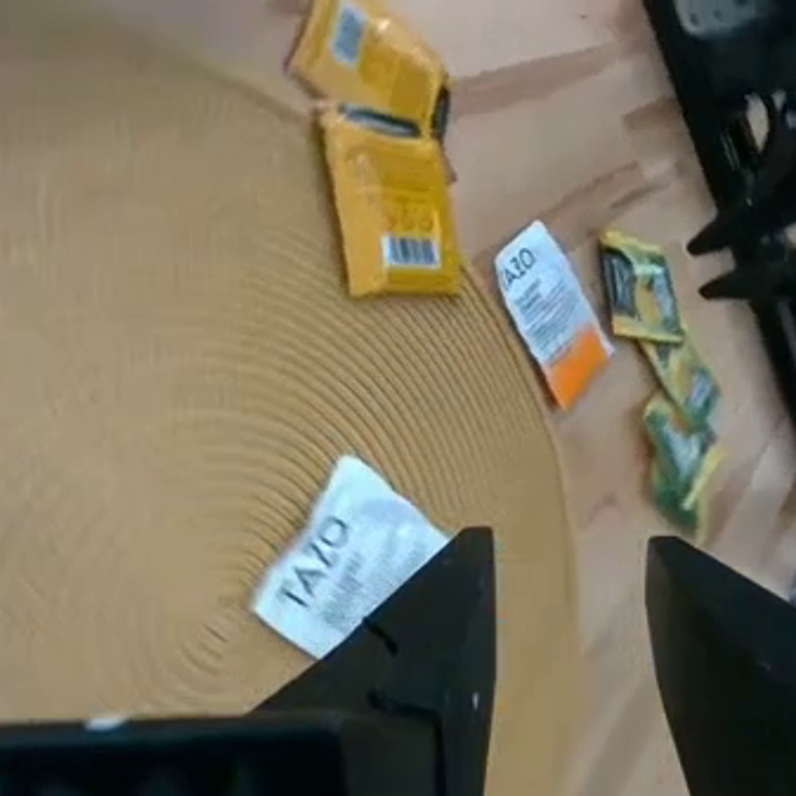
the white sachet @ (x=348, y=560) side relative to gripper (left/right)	left
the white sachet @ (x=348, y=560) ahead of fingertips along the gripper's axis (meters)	0.14
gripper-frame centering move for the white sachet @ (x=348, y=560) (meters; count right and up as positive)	-0.07, -0.08
